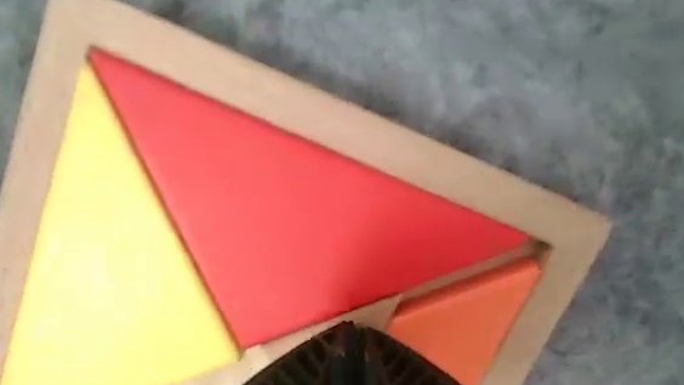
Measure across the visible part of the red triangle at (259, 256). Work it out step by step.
True span ≈ 4.5 cm
Opposite edges: (230, 326), (309, 141)
Apparent span = √((309 − 230)² + (326 − 141)²) = 201 px
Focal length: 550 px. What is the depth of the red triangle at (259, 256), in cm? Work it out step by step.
Depth = focal length × true span / apparent span = 550 × 4.5 / 201 = 12.3 cm
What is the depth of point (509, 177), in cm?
11.6
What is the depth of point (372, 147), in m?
0.113
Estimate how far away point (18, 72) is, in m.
0.120
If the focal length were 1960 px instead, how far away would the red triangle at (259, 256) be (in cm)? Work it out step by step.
Depth = focal length × true span / apparent span = 1960 × 4.5 / 201 = 43.9 cm
